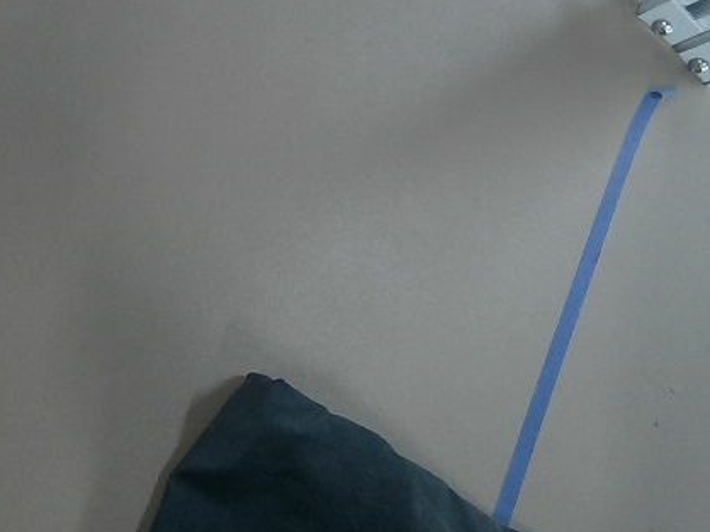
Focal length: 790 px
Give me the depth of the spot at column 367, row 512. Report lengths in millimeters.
Approximately 307 mm
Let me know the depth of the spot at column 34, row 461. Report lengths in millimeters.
Approximately 247 mm
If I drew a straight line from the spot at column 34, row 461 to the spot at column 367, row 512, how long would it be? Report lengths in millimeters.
Approximately 126 mm
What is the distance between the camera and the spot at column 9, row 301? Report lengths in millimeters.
Approximately 250 mm
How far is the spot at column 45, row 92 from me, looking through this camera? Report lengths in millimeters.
Approximately 263 mm
